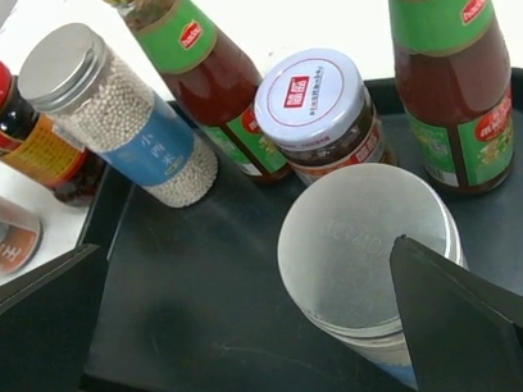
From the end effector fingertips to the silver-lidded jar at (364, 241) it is 3.9 cm.
